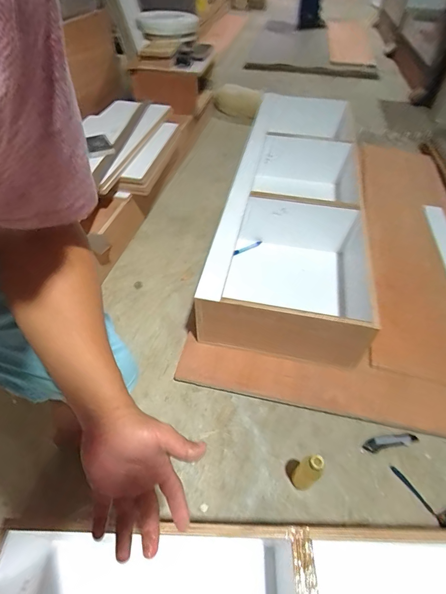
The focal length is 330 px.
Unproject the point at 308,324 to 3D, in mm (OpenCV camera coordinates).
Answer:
(230, 74, 877)

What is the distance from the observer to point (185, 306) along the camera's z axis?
3.936 ft

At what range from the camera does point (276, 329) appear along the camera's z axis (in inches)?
36.15

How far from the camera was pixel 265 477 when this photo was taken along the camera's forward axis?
845 millimetres

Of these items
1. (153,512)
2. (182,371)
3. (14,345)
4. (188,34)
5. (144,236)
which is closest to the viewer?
(153,512)

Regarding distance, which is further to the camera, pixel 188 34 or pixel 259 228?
pixel 188 34

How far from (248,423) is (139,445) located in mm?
628

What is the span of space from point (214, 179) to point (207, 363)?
1.00 meters

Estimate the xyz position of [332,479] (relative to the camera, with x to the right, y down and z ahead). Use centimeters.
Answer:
(28.4, 47.6, 85.3)

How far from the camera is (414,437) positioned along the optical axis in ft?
3.03

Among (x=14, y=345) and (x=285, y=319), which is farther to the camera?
(x=285, y=319)

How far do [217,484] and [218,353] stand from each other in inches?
14.03

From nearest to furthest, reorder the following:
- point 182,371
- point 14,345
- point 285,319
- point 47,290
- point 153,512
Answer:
point 47,290
point 153,512
point 14,345
point 285,319
point 182,371

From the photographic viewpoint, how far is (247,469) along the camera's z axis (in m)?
0.85

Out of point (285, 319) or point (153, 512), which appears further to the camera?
point (285, 319)

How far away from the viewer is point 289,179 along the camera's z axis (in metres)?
1.71

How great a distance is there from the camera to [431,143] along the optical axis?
82.87 inches

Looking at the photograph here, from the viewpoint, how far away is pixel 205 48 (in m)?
1.89

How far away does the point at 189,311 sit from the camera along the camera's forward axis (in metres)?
1.19

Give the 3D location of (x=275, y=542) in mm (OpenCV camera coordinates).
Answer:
(117, 546, 729)

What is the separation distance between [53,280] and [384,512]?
0.92 meters

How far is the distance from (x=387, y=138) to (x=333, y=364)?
6.015 feet

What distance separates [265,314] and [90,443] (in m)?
0.61
